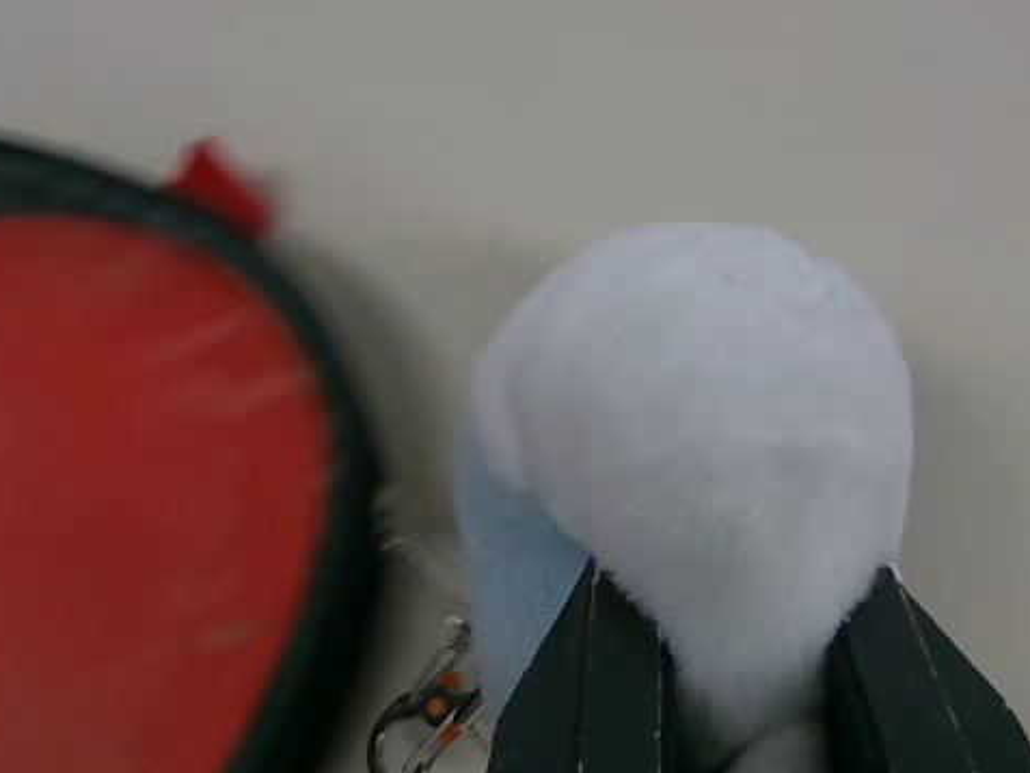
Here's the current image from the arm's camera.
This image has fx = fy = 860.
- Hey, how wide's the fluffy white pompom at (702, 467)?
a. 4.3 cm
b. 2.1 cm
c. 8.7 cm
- a.
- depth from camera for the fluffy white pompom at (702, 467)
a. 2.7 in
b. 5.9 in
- a.
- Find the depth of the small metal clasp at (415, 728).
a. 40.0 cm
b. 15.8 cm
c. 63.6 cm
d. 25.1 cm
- b.
